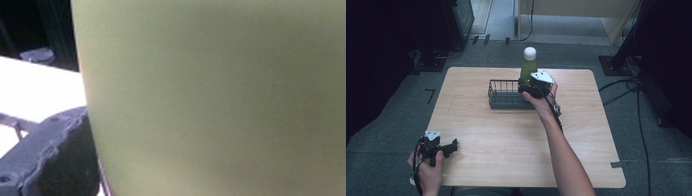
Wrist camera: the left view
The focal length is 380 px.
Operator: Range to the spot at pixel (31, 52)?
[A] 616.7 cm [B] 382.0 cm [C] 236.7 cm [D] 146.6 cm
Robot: [D]
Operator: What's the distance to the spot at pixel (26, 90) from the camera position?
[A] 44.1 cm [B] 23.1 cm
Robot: [A]
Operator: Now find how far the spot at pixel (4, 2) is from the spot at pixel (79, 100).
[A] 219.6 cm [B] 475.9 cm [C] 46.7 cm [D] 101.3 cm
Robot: [D]
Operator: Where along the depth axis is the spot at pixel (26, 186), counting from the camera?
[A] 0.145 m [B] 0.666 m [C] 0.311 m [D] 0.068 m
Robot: [D]
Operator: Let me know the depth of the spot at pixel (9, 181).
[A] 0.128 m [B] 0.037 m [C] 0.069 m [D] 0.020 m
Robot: [C]
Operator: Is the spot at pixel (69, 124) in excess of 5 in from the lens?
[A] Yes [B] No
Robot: [B]
